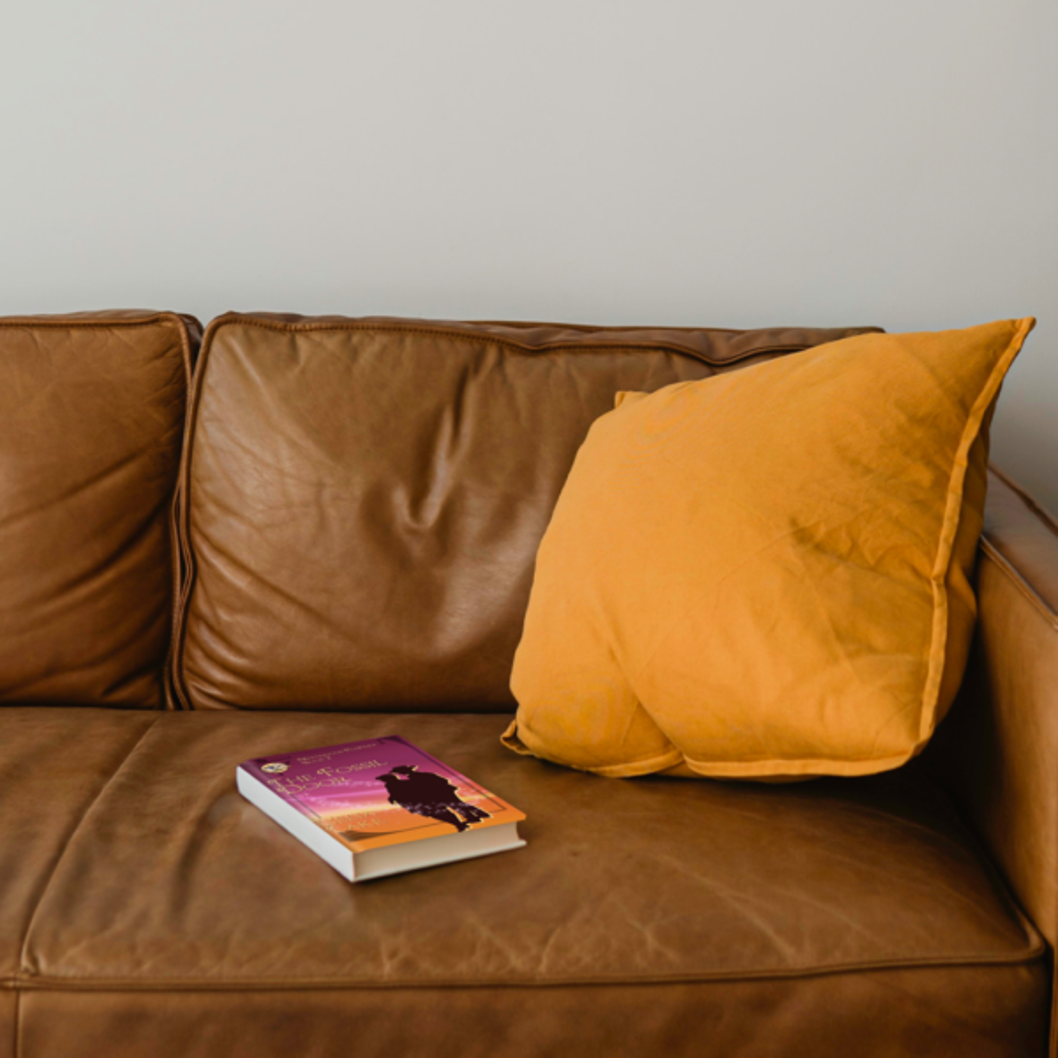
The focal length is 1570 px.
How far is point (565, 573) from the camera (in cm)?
143.0
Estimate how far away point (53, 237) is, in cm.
195.7
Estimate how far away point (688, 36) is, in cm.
192.9
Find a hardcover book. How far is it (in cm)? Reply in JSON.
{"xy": [379, 806], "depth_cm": 128.1}
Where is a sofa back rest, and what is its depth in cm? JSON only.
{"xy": [390, 494], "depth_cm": 164.8}
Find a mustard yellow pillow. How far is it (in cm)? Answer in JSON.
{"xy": [769, 563], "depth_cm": 131.3}
